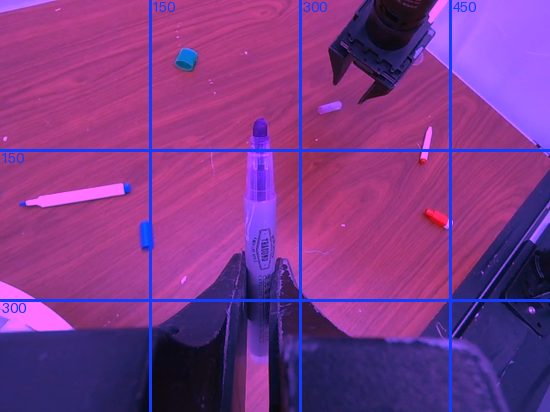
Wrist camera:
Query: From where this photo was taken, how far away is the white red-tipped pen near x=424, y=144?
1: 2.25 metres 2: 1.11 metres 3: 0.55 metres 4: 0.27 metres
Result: 3: 0.55 metres
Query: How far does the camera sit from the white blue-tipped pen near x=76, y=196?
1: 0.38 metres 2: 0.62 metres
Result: 1: 0.38 metres
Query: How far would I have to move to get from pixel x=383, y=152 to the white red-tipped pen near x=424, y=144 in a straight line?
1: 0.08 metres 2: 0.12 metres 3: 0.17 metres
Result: 1: 0.08 metres
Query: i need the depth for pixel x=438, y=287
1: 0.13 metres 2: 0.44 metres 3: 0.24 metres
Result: 2: 0.44 metres
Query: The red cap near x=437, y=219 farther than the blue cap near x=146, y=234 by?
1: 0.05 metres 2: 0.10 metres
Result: 2: 0.10 metres
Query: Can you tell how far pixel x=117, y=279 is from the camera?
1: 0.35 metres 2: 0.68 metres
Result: 1: 0.35 metres
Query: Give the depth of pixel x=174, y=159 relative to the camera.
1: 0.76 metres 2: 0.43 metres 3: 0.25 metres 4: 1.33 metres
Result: 2: 0.43 metres
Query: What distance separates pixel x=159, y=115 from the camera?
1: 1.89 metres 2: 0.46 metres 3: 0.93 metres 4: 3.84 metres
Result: 2: 0.46 metres
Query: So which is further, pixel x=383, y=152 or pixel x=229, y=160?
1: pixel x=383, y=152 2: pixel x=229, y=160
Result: 1: pixel x=383, y=152
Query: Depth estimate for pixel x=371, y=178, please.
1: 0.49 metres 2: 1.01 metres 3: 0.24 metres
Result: 1: 0.49 metres
